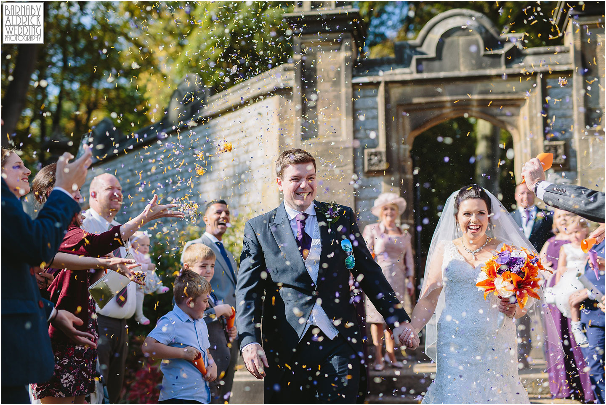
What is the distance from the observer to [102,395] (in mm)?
5168

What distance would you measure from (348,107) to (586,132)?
3.67 metres

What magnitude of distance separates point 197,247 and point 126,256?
739 mm

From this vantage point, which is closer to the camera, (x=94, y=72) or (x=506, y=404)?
(x=506, y=404)

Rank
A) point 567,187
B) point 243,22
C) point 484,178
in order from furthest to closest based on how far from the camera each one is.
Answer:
point 484,178 → point 243,22 → point 567,187

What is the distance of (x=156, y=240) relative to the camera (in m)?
11.1

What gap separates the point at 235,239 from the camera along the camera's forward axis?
867 centimetres

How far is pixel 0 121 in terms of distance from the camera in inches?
129

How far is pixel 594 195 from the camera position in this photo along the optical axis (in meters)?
3.59

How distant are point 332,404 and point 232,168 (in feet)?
24.8

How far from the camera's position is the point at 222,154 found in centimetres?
1072

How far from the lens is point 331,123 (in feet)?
29.7

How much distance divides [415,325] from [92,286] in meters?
2.39

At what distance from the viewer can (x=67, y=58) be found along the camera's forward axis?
53.9ft

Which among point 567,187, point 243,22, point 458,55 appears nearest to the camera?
point 567,187

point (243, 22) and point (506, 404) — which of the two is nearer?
point (506, 404)

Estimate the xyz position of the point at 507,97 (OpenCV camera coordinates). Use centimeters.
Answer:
(329, -169, 893)

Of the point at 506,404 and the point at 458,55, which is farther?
the point at 458,55

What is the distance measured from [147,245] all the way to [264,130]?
374 centimetres

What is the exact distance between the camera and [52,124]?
19141mm

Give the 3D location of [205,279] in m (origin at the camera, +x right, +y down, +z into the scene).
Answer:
(-0.79, 0.63, 4.52)

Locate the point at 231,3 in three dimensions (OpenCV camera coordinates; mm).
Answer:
(-1313, -3643, 10148)

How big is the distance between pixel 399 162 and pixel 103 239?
19.9ft
